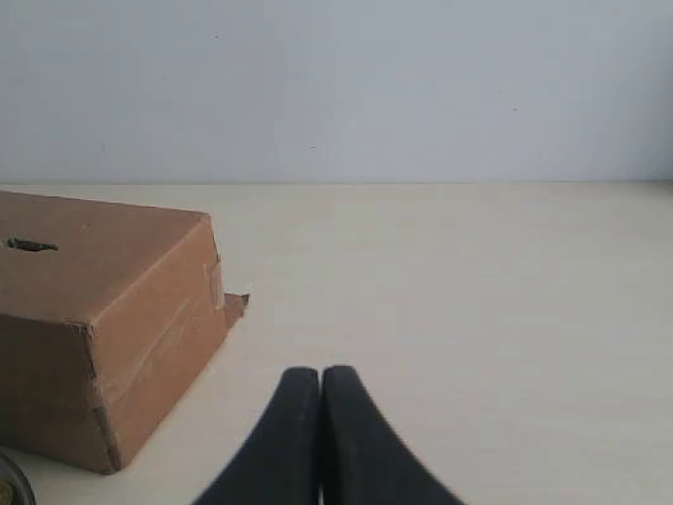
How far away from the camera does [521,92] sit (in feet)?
2.019

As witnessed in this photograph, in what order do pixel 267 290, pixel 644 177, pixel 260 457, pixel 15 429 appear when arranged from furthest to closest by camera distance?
pixel 644 177, pixel 267 290, pixel 15 429, pixel 260 457

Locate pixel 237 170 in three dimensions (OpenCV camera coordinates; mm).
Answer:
(-111, -93, 701)

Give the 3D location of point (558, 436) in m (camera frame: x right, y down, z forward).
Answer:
(0.128, 0.106, 0.372)

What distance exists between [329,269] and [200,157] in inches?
9.67

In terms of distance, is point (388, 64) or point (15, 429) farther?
point (388, 64)

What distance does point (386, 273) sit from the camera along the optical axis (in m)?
0.533

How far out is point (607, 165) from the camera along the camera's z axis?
65.1cm

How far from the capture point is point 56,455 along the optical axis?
36.6cm

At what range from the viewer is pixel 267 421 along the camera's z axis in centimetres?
9.4

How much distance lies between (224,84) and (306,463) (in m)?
0.604

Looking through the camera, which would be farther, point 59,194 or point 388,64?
point 59,194

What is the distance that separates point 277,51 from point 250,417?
374mm

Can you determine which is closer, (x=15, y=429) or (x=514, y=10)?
(x=15, y=429)

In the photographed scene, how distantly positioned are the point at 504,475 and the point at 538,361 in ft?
0.333

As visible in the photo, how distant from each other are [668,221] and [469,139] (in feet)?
0.644

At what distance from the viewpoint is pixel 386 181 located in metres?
0.686

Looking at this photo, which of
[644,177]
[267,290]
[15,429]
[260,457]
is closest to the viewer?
[260,457]

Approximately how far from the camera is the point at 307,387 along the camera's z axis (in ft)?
0.347

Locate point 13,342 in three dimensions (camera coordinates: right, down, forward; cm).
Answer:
(-16.9, 4.7, 32.7)

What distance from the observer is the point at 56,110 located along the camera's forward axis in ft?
2.245

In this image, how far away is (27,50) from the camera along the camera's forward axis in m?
0.647
